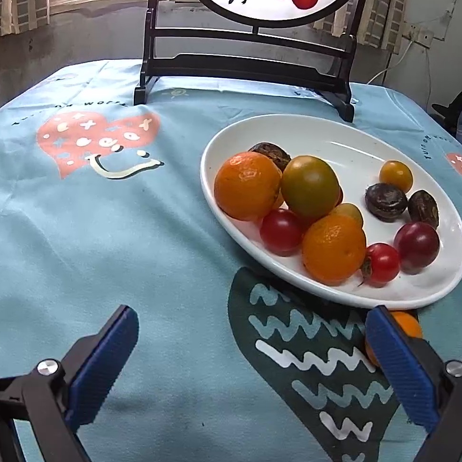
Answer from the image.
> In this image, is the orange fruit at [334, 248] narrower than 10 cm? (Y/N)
Y
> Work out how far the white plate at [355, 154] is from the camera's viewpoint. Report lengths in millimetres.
333 mm
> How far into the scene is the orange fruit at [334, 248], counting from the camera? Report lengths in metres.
0.174 m
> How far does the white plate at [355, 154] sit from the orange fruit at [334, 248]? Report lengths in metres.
0.203 m
